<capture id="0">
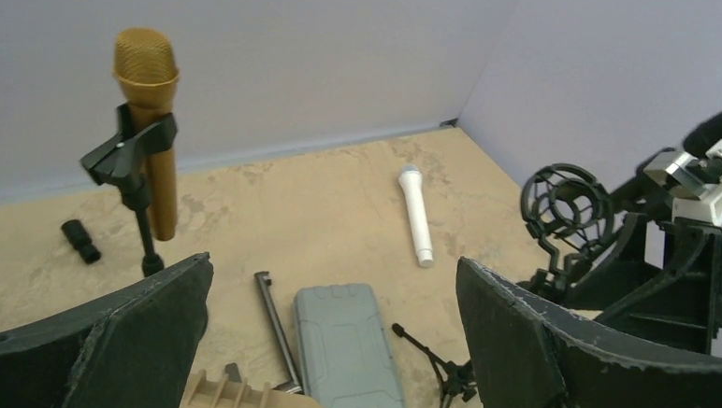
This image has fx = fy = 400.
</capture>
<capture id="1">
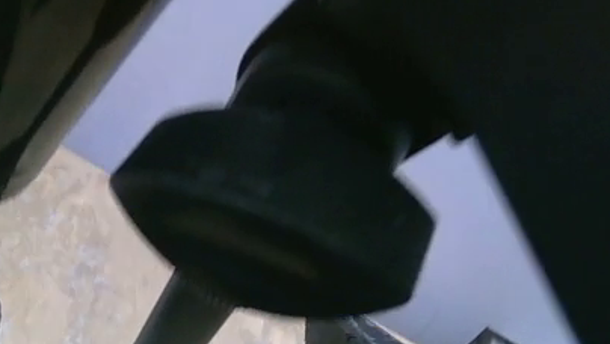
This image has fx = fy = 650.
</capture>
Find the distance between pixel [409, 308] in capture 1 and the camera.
43.9 centimetres
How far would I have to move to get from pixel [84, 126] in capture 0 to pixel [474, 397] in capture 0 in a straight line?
71.7 centimetres
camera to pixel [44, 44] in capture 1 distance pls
6.7 centimetres
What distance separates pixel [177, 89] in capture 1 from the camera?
38.8 centimetres
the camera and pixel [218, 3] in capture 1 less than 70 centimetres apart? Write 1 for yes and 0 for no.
1
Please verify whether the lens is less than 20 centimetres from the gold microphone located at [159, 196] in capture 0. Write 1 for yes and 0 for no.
0
